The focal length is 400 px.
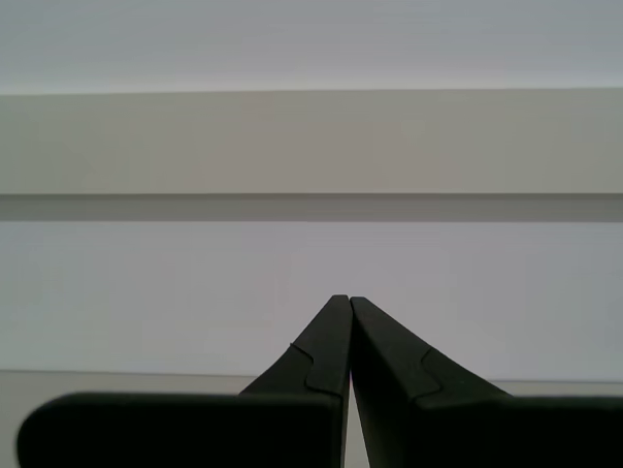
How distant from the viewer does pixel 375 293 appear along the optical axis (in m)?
0.572

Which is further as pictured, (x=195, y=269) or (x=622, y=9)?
(x=195, y=269)

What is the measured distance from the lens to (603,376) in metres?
0.589

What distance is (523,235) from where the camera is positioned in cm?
53.5

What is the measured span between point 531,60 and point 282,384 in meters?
0.516

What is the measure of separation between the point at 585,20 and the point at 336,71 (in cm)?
27.6

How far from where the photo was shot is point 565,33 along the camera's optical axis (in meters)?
0.442

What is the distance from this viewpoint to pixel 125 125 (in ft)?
1.600

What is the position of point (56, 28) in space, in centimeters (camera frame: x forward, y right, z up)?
(47.2, -30.0, 24.2)

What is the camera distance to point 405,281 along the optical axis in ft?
1.851

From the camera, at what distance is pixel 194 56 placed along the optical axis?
471mm

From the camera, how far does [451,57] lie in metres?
0.455

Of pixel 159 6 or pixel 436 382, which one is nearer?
pixel 436 382

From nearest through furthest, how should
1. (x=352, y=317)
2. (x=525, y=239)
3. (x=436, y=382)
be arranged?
(x=436, y=382), (x=352, y=317), (x=525, y=239)

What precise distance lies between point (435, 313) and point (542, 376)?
0.197 metres

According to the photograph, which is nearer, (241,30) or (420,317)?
(241,30)

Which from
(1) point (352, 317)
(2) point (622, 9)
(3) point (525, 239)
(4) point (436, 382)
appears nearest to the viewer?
(4) point (436, 382)

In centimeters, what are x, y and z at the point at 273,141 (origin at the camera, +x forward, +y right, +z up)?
(48.4, -4.5, 11.2)

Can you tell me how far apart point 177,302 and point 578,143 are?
564mm

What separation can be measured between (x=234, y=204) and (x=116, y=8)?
0.262 meters

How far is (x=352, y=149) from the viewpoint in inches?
19.01

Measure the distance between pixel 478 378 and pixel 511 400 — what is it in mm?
30

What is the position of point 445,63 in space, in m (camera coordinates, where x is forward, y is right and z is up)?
(0.457, 0.153, 0.195)
